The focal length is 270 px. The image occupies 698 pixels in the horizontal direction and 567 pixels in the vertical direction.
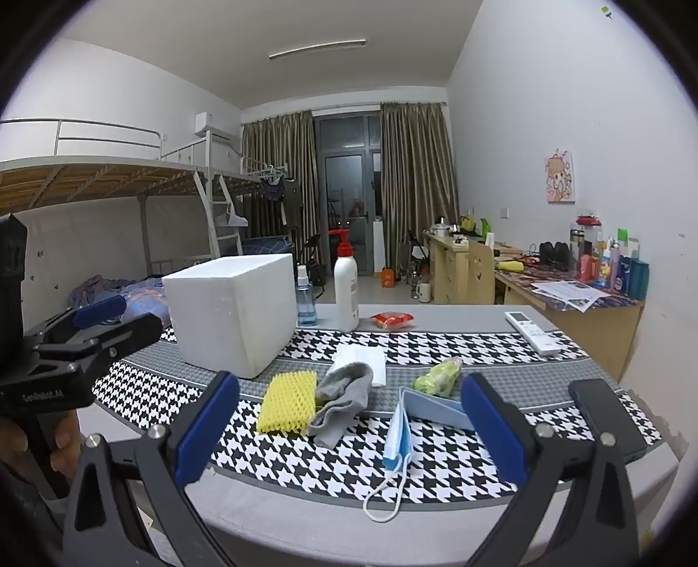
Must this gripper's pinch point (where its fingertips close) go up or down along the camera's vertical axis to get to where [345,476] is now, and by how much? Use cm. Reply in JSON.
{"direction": "down", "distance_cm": 13.4}

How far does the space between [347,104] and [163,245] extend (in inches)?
130.91

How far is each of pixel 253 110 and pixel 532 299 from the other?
4834 mm

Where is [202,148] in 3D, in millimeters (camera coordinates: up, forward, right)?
(2016, 2816, -1998)

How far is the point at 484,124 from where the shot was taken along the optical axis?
2.05 metres

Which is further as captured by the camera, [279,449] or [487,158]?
[487,158]

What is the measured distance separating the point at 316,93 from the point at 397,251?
2.94m

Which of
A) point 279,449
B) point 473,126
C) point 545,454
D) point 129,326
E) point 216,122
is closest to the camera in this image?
point 545,454

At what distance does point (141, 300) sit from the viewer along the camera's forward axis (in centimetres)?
120.5

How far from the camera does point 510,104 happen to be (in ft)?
4.66

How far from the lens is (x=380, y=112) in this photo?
3.35 metres

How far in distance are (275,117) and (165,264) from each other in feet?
9.68

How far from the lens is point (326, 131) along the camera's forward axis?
369.2 centimetres

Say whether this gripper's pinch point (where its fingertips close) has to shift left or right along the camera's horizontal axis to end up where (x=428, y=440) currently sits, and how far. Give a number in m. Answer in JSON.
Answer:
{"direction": "right", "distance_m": 0.083}

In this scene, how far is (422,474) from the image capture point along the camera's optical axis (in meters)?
0.21

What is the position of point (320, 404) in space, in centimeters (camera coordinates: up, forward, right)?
(-13.3, 31.2, -3.6)

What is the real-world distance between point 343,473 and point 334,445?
0.04 metres

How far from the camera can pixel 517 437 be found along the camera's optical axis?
6.2cm

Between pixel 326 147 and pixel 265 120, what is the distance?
1180 millimetres

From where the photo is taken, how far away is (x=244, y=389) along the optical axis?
354mm

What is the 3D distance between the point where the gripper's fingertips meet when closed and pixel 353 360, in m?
0.29

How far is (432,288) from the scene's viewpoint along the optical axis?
2.89 meters

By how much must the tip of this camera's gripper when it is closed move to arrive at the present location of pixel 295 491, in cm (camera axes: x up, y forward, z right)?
(-14.2, 6.6, -5.1)

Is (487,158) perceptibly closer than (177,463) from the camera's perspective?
No

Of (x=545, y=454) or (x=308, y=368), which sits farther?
(x=308, y=368)

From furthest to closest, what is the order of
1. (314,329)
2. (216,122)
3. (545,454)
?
(216,122), (314,329), (545,454)

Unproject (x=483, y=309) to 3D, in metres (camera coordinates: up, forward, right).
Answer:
(-0.031, 0.612, 0.335)
